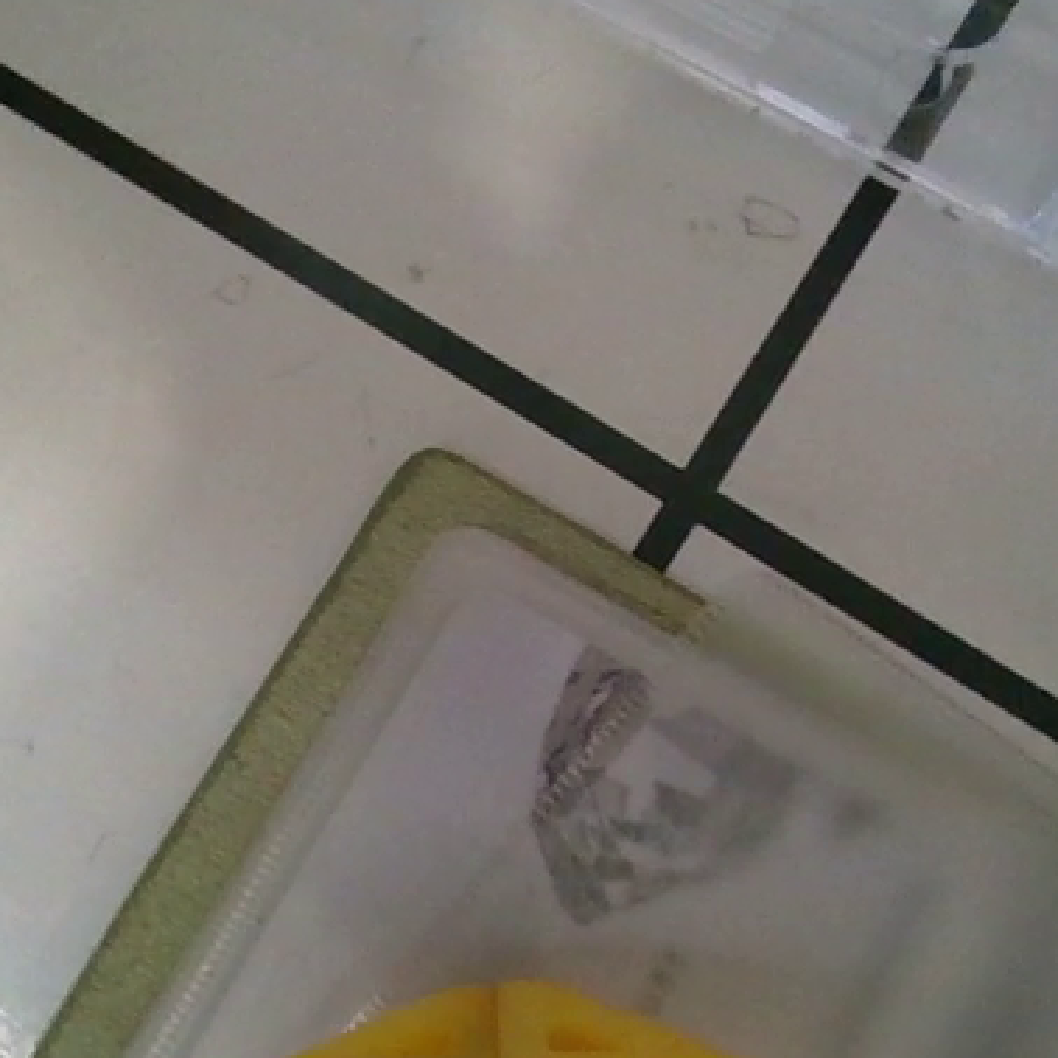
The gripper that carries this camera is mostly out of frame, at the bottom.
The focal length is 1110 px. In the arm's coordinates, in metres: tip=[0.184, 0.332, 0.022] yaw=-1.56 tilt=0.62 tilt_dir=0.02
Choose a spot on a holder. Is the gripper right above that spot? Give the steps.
Holder: at (214, 832)
Spot straight below the gripper: (494, 1021)
Error right in the image ≈ -0.027 m
Error up in the image ≈ 0.018 m
Image right, in the arm's axes = (cos(yaw), sin(yaw)) = (cos(-1.56), sin(-1.56)) = (0.011, -1.000)
Image up, in the arm's axes = (-sin(yaw), cos(yaw)) = (1.000, 0.011)
Move = error right × image right + error up × image up = -0.027 × (0.011, -1.000) + 0.018 × (1.000, 0.011) = (0.018, 0.027) m
New position = tip + move = (0.184, 0.332) + (0.018, 0.027) = (0.202, 0.359) m
Length of the move = √(0.018² + 0.027²) = 0.032 m
Lined up (within 0.02 m)? 0.032 ≥ 0.02, so no
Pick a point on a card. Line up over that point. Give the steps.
Card: at (653, 799)
Spot straight below the gripper: (494, 1021)
Error right in the image ≈ 0.015 m
Error up in the image ≈ 0.020 m
Image right, in the arm's axes = (cos(yaw), sin(yaw)) = (cos(-1.56), sin(-1.56)) = (0.011, -1.000)
Image up, in the arm's axes = (-sin(yaw), cos(yaw)) = (1.000, 0.011)
Move = error right × image right + error up × image up = 0.015 × (0.011, -1.000) + 0.020 × (1.000, 0.011) = (0.020, -0.015) m
New position = tip + move = (0.184, 0.332) + (0.020, -0.015) = (0.204, 0.317) m
Length of the move = √(0.020² + (-0.015)²) = 0.025 m
Lined up already (within 0.02 m)? 0.025 ≥ 0.02, so no
